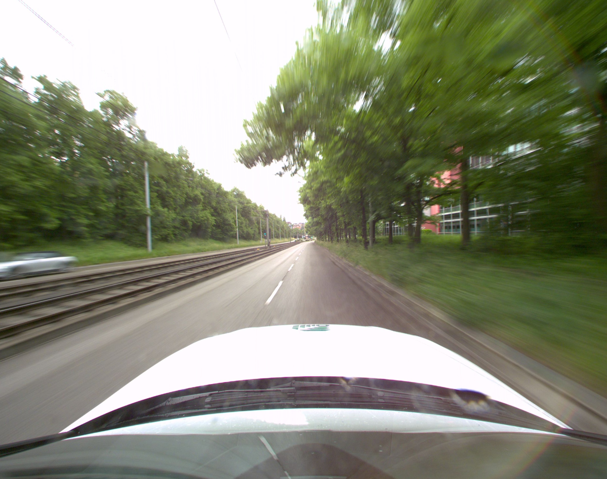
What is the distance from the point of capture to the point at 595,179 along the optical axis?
8.15 m

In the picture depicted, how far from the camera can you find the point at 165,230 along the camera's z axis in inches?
1203

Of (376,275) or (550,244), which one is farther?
(550,244)

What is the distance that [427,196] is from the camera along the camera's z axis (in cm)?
2333

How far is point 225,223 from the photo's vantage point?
5553 centimetres

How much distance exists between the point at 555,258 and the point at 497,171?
625 centimetres

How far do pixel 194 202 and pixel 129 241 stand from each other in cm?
1848

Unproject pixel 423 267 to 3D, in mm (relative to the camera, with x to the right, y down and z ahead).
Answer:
(2917, 735, 5725)

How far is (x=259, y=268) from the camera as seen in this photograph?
1272cm

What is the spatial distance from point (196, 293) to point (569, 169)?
1726cm

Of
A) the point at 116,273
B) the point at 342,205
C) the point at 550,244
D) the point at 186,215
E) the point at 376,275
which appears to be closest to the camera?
the point at 376,275

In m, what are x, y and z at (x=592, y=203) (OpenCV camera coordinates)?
(10.24, -1.25, 8.17)

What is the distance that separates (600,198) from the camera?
26.3 ft

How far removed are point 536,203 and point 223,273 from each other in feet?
47.2

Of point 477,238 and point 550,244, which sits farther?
point 477,238

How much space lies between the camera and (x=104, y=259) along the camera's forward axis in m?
20.1

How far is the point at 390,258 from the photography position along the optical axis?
24.1 ft

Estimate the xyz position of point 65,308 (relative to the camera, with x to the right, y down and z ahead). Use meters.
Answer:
(-6.05, 1.73, 5.69)

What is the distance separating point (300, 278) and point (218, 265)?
8.31 meters

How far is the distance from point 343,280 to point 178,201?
3799 cm

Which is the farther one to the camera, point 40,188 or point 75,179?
point 75,179

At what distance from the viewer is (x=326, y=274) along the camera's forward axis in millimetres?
9959

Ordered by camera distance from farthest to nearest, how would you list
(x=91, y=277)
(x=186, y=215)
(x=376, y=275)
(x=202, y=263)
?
(x=186, y=215) > (x=202, y=263) > (x=91, y=277) > (x=376, y=275)
